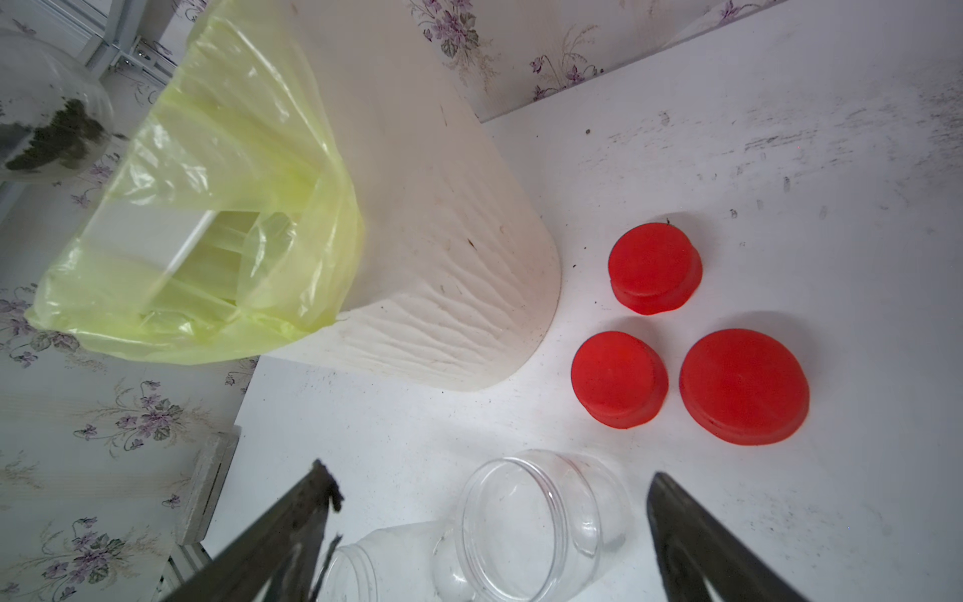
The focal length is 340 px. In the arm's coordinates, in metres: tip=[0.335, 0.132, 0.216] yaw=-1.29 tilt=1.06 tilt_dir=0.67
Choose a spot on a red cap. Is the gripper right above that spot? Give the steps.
Red cap: at (744, 387)
Going straight down, the gripper lands at: (645, 490)
Offset right in the image ≈ 0.075 m
Offset up in the image ≈ 0.055 m
Image right, in the arm's axes = (cos(yaw), sin(yaw)) = (cos(-1.29), sin(-1.29)) = (0.277, -0.961)
Image up, in the arm's axes = (-sin(yaw), cos(yaw)) = (0.961, 0.277)
Move = offset right * image right + offset up * image up = 0.075 * (0.277, -0.961) + 0.055 * (0.961, 0.277) = (0.074, -0.057) m
Goal = tip + move = (0.335, 0.132) + (0.074, -0.057) = (0.409, 0.075) m
Distance to move = sqrt(0.074^2 + (-0.057)^2) = 0.093 m
Lined up (within 0.02 m)? 0.093 >= 0.02, so no
